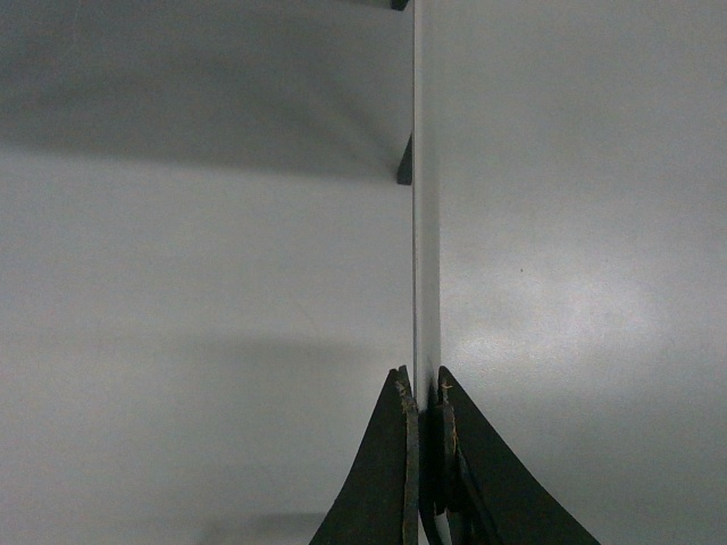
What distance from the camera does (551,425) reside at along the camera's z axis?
104 millimetres

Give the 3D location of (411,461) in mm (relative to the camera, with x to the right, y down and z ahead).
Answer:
(6, 30, 75)

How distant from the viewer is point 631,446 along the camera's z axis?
0.107 metres

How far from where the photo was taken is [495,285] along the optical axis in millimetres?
112

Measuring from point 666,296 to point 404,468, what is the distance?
0.091 m

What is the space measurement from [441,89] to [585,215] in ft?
0.174

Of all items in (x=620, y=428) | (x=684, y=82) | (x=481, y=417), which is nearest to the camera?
(x=481, y=417)

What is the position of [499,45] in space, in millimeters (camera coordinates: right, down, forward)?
(36, -67, 130)

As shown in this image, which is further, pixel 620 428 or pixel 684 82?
pixel 684 82

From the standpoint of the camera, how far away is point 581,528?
6.1 cm

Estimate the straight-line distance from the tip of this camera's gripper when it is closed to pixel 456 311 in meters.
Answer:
0.027

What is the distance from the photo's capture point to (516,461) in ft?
0.236

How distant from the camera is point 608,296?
0.393 feet

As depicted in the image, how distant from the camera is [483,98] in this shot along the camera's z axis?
0.403 feet

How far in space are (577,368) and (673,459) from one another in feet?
0.096

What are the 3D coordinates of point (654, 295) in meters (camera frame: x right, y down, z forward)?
(0.075, 0.004, 0.120)

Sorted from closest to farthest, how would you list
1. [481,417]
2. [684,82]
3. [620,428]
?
[481,417], [620,428], [684,82]

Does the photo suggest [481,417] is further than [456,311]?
No

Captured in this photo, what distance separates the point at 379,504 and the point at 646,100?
0.139 metres

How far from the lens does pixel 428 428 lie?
0.090 meters

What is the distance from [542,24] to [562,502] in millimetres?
131

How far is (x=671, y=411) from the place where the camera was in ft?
0.365

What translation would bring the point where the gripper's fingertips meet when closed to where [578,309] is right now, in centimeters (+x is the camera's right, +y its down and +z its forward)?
(4.5, -1.5, 1.9)

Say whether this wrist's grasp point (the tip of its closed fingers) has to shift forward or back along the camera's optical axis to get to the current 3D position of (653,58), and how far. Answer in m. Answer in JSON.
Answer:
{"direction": "forward", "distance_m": 0.041}

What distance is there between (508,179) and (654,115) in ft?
0.197
